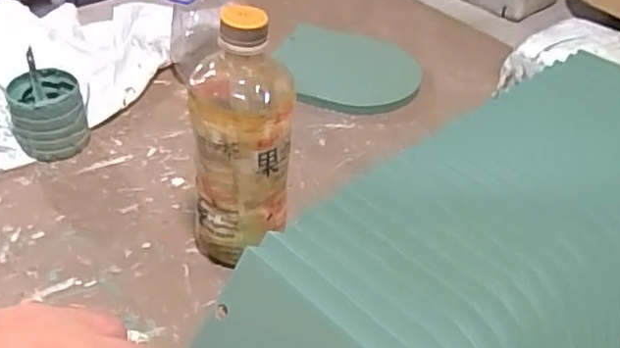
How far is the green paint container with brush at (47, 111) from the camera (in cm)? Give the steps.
Edge pixels: (30, 47), (53, 162)
Real span parallel to the image plane: about 11.0 cm
Apparent span = sqrt((53 - 30)^2 + (162 - 47)^2) = 117 px
Focal length: about 620 px
Depth = focal length * real span / apparent span = 620 * 11.0 / 117 = 58.3 cm
